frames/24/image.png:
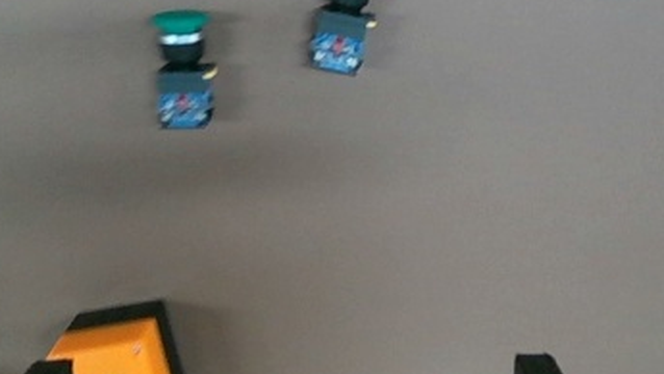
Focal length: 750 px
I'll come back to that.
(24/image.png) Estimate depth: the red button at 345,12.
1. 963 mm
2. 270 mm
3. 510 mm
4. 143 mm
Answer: 3. 510 mm
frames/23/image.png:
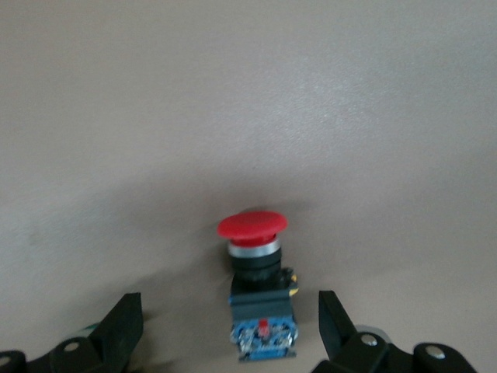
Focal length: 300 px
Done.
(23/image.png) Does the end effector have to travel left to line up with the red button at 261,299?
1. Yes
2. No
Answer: 2. No
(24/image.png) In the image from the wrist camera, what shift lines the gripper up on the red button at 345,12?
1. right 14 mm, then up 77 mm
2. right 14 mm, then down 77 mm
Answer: 1. right 14 mm, then up 77 mm
